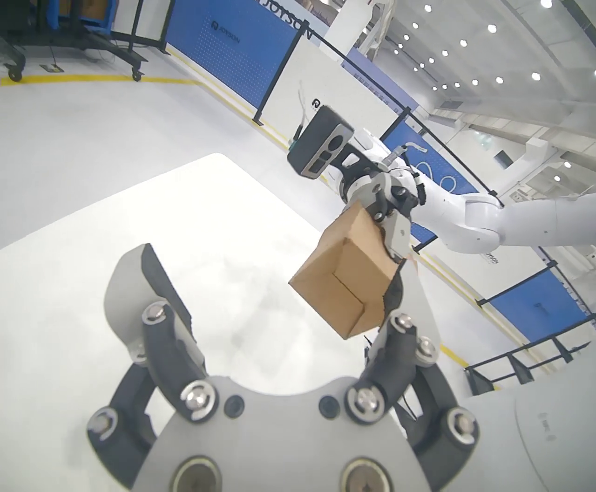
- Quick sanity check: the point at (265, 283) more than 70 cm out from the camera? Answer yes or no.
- No.
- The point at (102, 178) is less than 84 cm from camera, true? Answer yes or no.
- No.
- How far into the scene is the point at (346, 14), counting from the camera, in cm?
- 318.2 cm.
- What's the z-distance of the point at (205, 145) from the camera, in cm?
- 184.5 cm.
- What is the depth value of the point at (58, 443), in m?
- 0.176 m.
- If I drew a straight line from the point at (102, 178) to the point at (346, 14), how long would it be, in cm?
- 431.5 cm.
